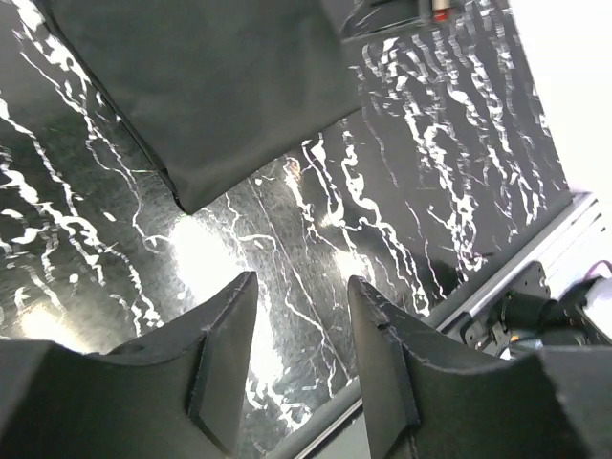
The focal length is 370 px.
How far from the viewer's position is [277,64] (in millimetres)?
371

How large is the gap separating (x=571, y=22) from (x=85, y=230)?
2.344 ft

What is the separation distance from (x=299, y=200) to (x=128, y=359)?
0.35 metres

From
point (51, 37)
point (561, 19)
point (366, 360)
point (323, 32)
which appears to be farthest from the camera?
point (561, 19)

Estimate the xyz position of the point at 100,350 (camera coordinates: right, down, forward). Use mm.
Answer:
(-181, 103, 323)

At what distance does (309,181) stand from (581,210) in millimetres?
552

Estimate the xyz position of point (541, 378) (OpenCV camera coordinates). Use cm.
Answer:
(2.3, 1.4, 3.7)

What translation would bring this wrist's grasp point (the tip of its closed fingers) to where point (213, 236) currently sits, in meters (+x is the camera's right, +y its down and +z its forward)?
(-0.091, -0.016, 0.219)

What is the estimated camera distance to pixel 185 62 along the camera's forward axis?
1.080 feet

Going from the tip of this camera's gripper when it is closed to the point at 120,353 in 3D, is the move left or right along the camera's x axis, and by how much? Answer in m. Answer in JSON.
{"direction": "left", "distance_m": 0.033}

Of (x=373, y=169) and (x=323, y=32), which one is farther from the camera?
(x=373, y=169)

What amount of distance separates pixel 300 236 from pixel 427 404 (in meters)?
0.35

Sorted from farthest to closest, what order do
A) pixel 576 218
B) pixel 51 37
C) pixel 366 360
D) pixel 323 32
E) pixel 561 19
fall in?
pixel 576 218, pixel 561 19, pixel 323 32, pixel 51 37, pixel 366 360

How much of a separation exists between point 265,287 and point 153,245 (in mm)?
119

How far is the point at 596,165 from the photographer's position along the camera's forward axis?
64.8 cm

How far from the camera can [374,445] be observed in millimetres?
103

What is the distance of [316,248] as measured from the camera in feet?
1.38

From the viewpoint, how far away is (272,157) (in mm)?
370

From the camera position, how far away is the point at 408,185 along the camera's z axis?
0.48 metres

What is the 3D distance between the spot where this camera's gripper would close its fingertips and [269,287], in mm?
251

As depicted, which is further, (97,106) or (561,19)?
(561,19)

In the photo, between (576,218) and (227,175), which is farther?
(576,218)

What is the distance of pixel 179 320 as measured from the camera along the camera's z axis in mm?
93

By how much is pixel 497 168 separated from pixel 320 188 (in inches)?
12.14

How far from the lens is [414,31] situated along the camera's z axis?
332mm

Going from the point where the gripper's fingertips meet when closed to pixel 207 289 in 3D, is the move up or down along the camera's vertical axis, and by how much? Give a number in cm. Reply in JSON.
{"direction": "down", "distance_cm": 3.6}

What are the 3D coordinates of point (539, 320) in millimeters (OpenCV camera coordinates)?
(307, 116, 488)
